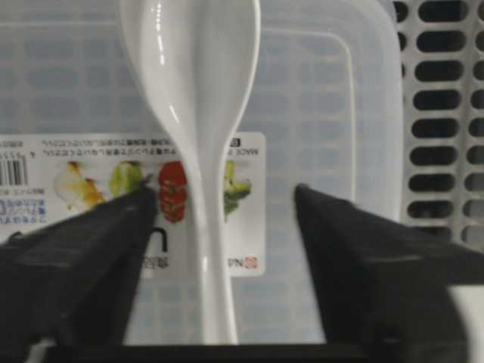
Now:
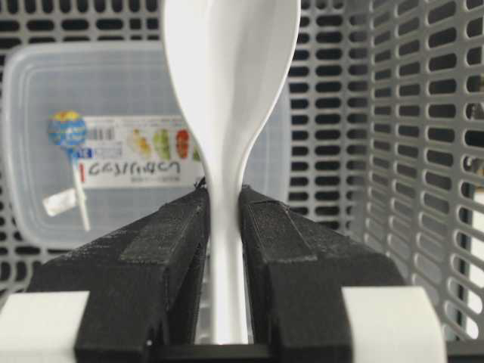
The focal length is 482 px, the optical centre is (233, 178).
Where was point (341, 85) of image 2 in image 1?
[459, 66]
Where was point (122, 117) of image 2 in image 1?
[43, 136]
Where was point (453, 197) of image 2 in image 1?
out of view
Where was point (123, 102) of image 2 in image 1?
[43, 104]
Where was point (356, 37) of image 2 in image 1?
out of view
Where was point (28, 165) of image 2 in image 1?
out of view
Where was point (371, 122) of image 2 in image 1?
out of view
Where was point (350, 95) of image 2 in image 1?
[476, 84]
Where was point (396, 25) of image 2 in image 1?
out of view
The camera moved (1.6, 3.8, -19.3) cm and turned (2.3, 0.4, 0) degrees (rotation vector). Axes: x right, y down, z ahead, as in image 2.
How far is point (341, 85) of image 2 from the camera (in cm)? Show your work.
In image 1: (459, 66)
Lens distortion: small
With the camera's turn undone = (459, 66) rotated by (-2.3, -0.4, 0) degrees = (453, 87)
Parallax in x = 453 − 341 = 112 px
Pixels from centre = 453 − 233 = 220 px
Depth = (focal length × move right − pixels from centre × move ahead) / parallax = (482 × 1.6 − 220 × (-19.3)) / 112 = (771.2 − (-4246)) / 112 = 5017.2 / 112 = 44.8 cm
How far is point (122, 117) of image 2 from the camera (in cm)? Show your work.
In image 1: (43, 136)
Lens distortion: small
With the camera's turn undone = (43, 136) rotated by (-2.3, -0.4, 0) degrees = (40, 155)
Parallax in x = 40 − 122 = -82 px
Pixels from centre = 40 − 233 = -193 px
Depth = (focal length × move right − pixels from centre × move ahead) / parallax = (482 × 1.6 − (-193) × (-19.3)) / (-82) = (771.2 − 3724.9) / (-82) = -2953.7 / (-82) = 36.0 cm
